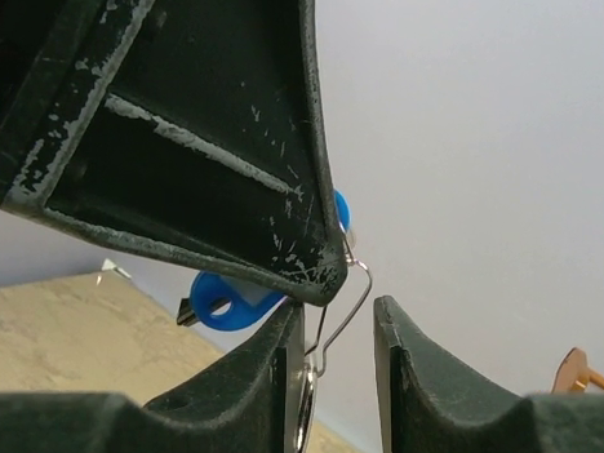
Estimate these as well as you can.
**Question:** Say the depth of pixel (70, 3).
**Answer:** 0.075 m.

**Question:** How much is the distance from pixel (152, 288) to pixel (70, 3)?
**Answer:** 0.884 m.

**Question:** Work out how far pixel (238, 302) is from the camera's viewpoint.
**Answer:** 0.132 m.

**Question:** Say how much deeper pixel (152, 288) sits than pixel (458, 133).
**Answer:** 0.238 m.

**Question:** Pixel (327, 371) vs pixel (547, 67), which is nearer the lens?
**Answer:** Pixel (547, 67).

**Question:** In this picture, how far from the camera is pixel (536, 316)?
**Answer:** 0.642 m.

**Question:** What's the distance between pixel (458, 133) and pixel (536, 316)?
**Answer:** 0.266 m.

